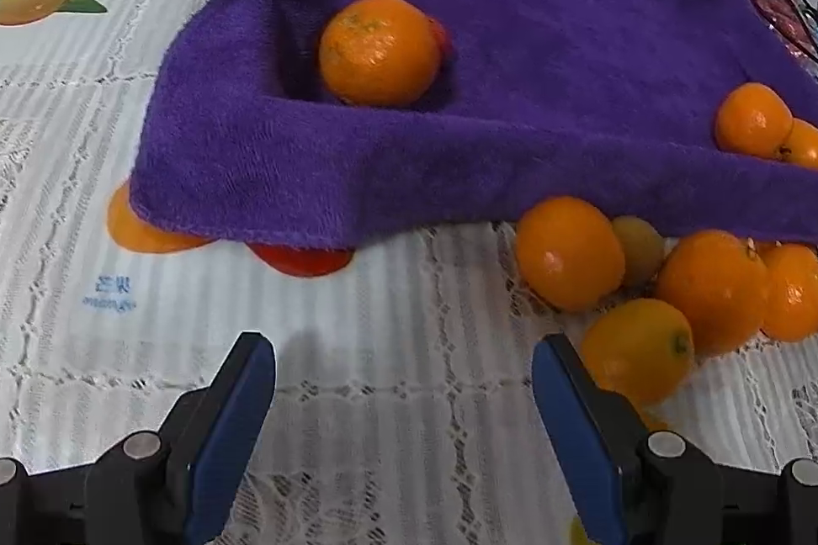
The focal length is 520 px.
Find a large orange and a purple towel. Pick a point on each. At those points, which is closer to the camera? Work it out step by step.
Large orange: pixel (376, 51), depth ≈ 16.3 cm
Purple towel: pixel (591, 70), depth ≈ 23.9 cm
Depths: 16.3 < 23.9
Closer to the camera: large orange
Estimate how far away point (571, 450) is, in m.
0.086
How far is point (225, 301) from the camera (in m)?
0.139
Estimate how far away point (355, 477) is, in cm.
11.9
